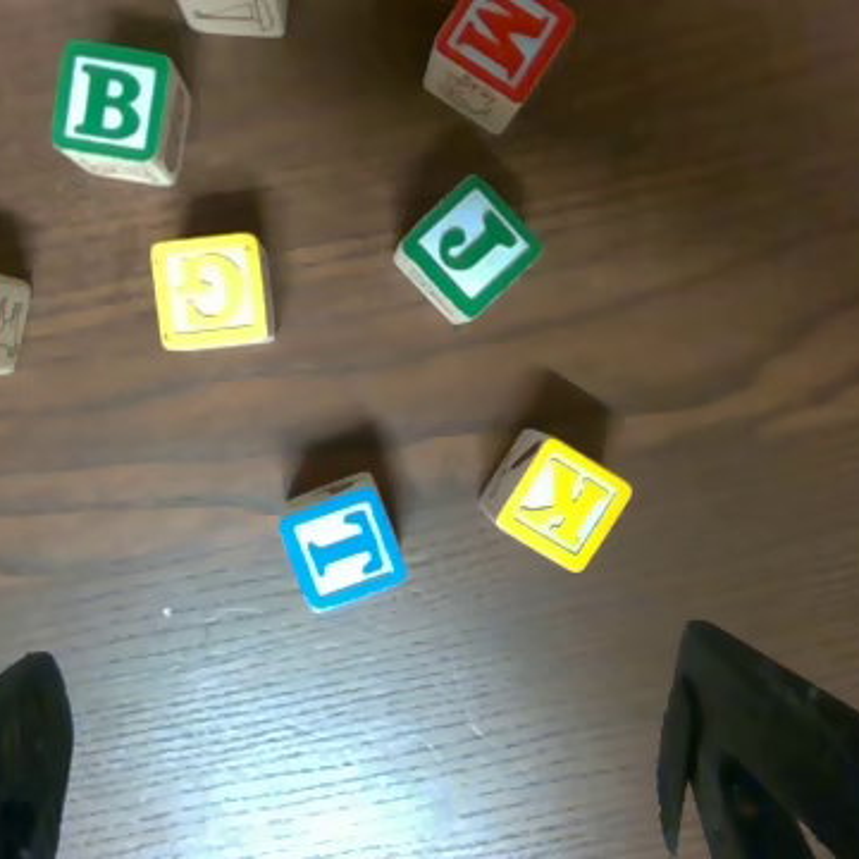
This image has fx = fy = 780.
Input: Can the hand, opened 50 mm, get around the yellow cube seen at x=206, y=270?
Output: Yes
Input: Could you tell me the width of the blue-faced cube seen at x=340, y=533?
Output: Around 30 mm
